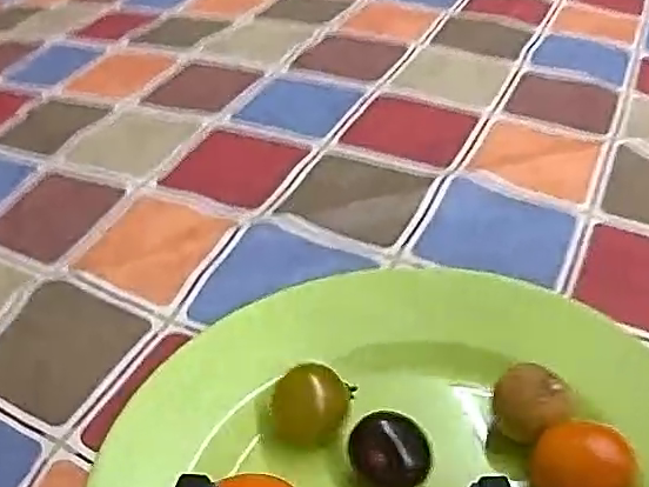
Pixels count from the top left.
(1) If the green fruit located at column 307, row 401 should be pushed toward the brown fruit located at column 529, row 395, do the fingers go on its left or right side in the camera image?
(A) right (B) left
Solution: B
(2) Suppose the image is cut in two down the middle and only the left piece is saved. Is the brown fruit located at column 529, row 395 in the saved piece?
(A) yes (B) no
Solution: B
